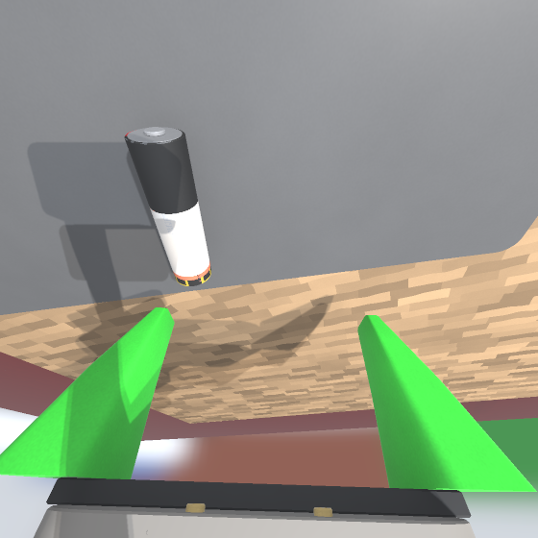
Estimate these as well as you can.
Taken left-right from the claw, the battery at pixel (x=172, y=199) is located 3.3 centimeters left.
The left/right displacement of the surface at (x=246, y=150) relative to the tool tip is 0.8 centimeters left.
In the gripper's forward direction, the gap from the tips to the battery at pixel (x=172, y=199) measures 0.6 centimeters.
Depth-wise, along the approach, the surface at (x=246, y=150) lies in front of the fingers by 2.4 centimeters.
